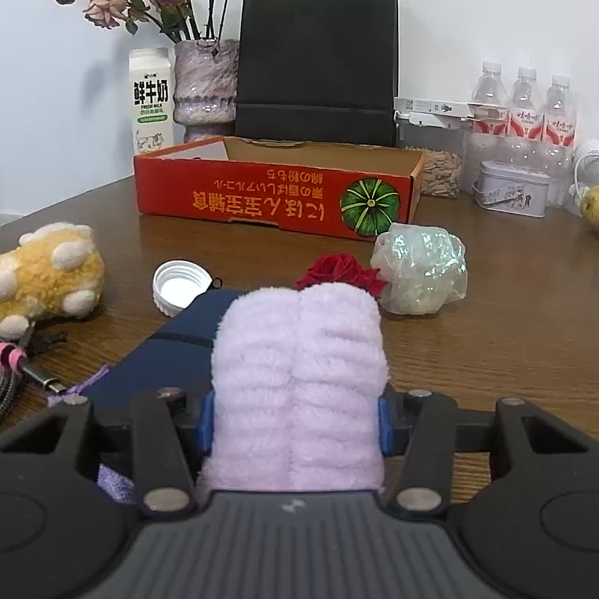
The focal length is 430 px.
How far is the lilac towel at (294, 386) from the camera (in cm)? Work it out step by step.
Physical size ≈ 4.5 cm
Edges: (212, 383), (383, 391)
Size in the image = √((383 - 212)² + (391 - 383)²) = 171 px
Distance from the camera = focal length · physical size / size in the image = 430 · 4.5 / 171 = 11.3 cm
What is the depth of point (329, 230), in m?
0.43
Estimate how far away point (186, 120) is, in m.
0.68
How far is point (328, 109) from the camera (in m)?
0.62
